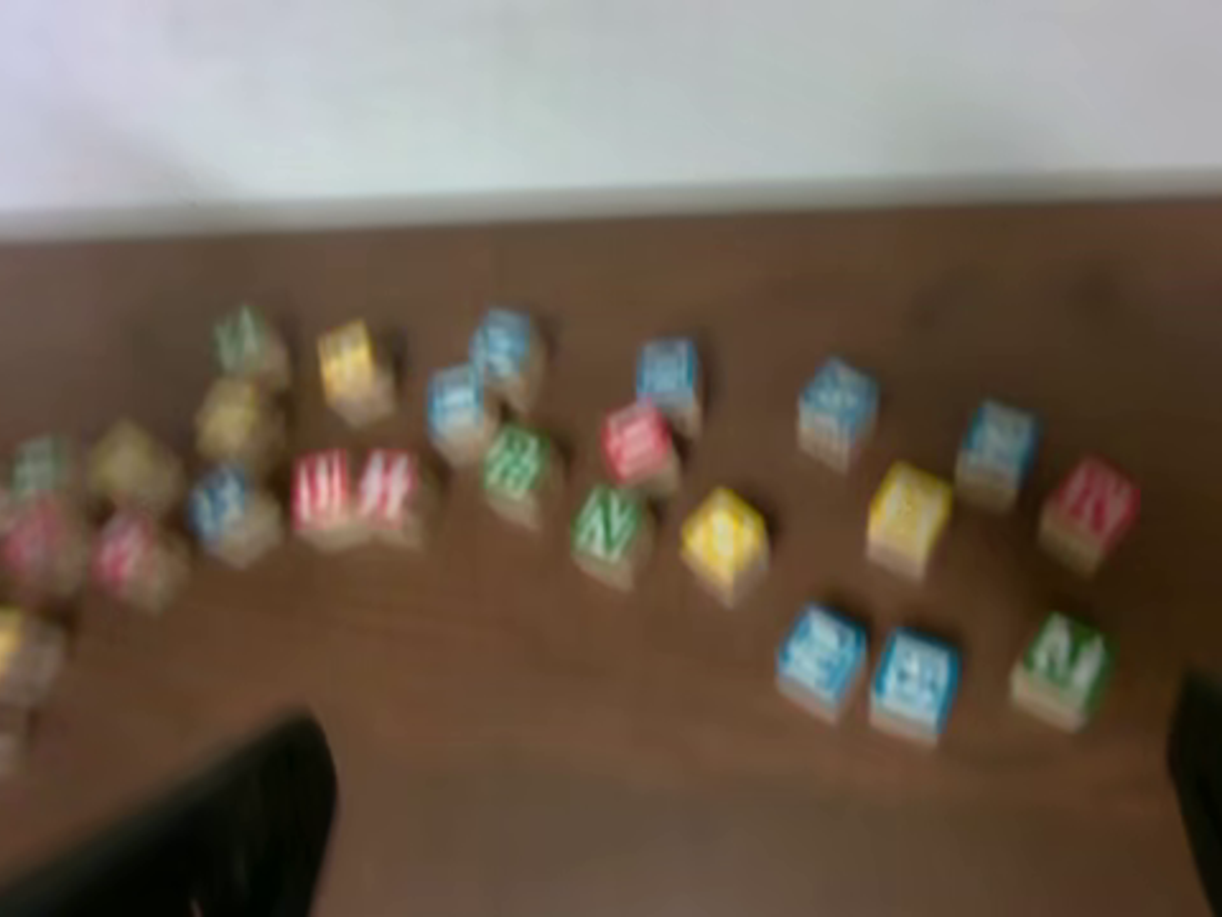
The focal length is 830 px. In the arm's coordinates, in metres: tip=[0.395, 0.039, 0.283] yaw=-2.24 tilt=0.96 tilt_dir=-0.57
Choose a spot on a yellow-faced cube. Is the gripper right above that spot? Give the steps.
Yellow-faced cube: at (912, 505)
Where the gripper would land: (829, 883)
Gap right in the image ≈ 0.048 m
Gap up in the image ≈ 0.153 m
Image right, in the arm's axes = (cos(yaw), sin(yaw)) = (cos(-2.24), sin(-2.24)) = (-0.620, -0.784)
Image up, in the arm's axes = (-sin(yaw), cos(yaw)) = (0.784, -0.620)
Move = gap right × image right + gap up × image up = 0.048 × (-0.620, -0.784) + 0.153 × (0.784, -0.620) = (0.090, -0.132) m
Target = tip + move = (0.395, 0.039) + (0.090, -0.132) = (0.485, -0.093) m
Distance to move = √(0.090² + (-0.132)²) = 0.160 m
Lined up (within 0.02 m)? 0.160 ≥ 0.02, so no
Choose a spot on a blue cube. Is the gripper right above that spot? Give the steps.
Blue cube: at (826, 645)
Where the gripper would land: (829, 883)
Gap right in the image ≈ 0.005 m
Gap up in the image ≈ 0.090 m
Image right, in the arm's axes = (cos(yaw), sin(yaw)) = (cos(-2.24), sin(-2.24)) = (-0.620, -0.784)
Image up, in the arm's axes = (-sin(yaw), cos(yaw)) = (0.784, -0.620)
Move = gap right × image right + gap up × image up = 0.005 × (-0.620, -0.784) + 0.090 × (0.784, -0.620) = (0.067, -0.060) m
Target = tip + move = (0.395, 0.039) + (0.067, -0.060) = (0.462, -0.021) m
Distance to move = √(0.067² + (-0.060)²) = 0.090 m
Lined up (within 0.02 m)? 0.090 ≥ 0.02, so no
